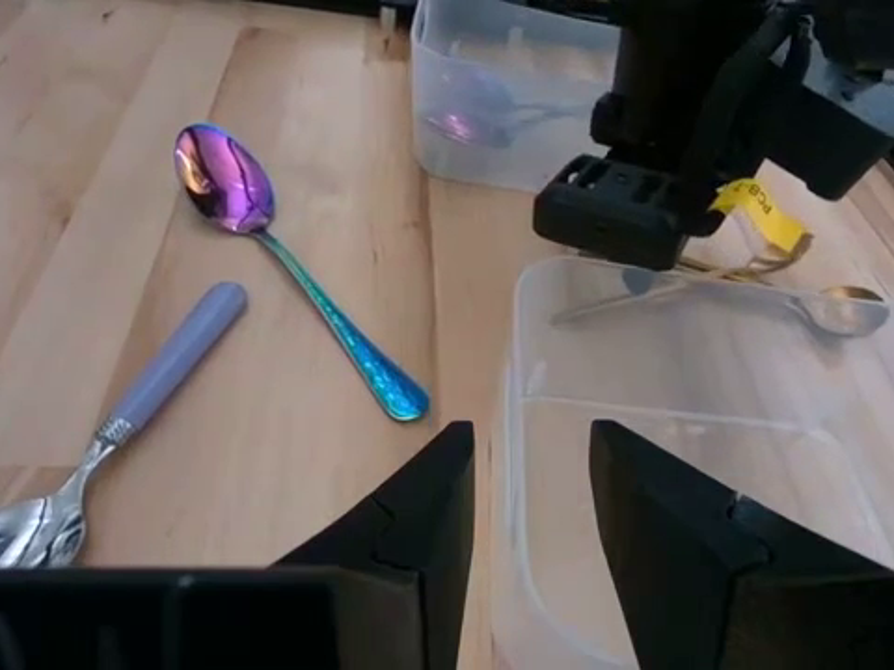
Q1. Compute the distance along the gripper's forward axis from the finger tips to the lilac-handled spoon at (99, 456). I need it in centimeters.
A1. 9.7

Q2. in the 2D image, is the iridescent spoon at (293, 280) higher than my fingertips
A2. yes

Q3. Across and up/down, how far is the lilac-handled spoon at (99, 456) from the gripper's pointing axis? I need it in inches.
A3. 6.0 to the left, 2.5 down

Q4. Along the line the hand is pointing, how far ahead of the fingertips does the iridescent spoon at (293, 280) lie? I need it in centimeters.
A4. 19.8

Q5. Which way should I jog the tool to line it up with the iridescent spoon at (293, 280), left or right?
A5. left

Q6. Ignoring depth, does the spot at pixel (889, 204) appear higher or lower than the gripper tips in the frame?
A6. higher

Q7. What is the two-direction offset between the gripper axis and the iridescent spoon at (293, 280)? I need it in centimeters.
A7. 10.6 to the left, 2.3 down

